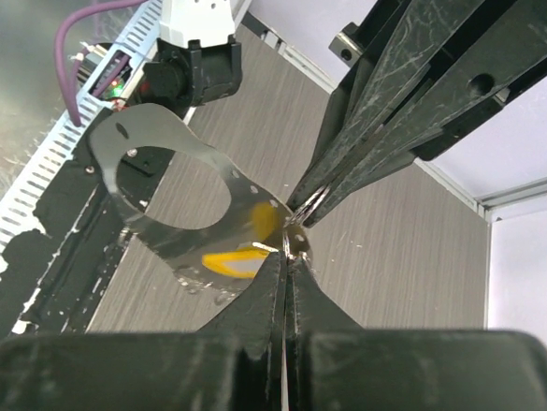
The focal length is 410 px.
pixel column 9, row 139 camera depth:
43.4 centimetres.
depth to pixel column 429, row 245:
78.0 centimetres.
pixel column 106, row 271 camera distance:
45.2 centimetres.
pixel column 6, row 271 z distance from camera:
40.0 centimetres.
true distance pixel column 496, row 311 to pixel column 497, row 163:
32.4 centimetres.
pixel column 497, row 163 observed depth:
87.4 centimetres.
